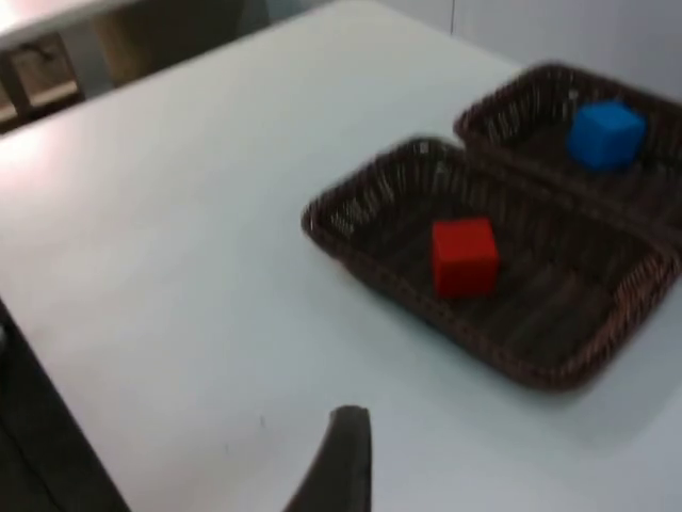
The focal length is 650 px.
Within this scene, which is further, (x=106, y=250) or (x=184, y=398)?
(x=106, y=250)

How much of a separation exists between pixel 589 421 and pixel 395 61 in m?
0.590

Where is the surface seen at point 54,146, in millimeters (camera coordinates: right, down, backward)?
(-358, -161, -822)

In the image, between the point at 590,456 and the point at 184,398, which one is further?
the point at 184,398

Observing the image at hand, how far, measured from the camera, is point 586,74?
72.1cm

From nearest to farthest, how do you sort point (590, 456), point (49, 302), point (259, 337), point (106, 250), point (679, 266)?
point (590, 456), point (679, 266), point (259, 337), point (49, 302), point (106, 250)

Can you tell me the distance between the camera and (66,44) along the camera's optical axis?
4.098 ft

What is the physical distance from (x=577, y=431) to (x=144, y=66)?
6.418 feet

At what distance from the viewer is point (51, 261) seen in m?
0.674

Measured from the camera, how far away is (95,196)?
74.4 cm

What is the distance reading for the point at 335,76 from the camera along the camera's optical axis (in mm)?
895

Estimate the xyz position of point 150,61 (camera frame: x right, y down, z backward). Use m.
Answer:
(-0.587, -0.662, -2.033)

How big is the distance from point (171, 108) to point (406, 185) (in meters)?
0.375

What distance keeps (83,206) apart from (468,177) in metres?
0.425

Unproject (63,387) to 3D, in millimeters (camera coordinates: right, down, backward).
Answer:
(-237, 97, -562)

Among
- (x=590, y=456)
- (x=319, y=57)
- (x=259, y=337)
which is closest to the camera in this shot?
(x=590, y=456)

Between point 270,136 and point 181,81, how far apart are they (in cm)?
19.8

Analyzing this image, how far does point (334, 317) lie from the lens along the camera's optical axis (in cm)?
59.5

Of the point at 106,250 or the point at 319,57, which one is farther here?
the point at 319,57

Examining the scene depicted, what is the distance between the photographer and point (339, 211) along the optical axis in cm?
62.3

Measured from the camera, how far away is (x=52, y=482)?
1.463 meters

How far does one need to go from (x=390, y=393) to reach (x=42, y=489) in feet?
3.988

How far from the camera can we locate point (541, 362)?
0.530 metres
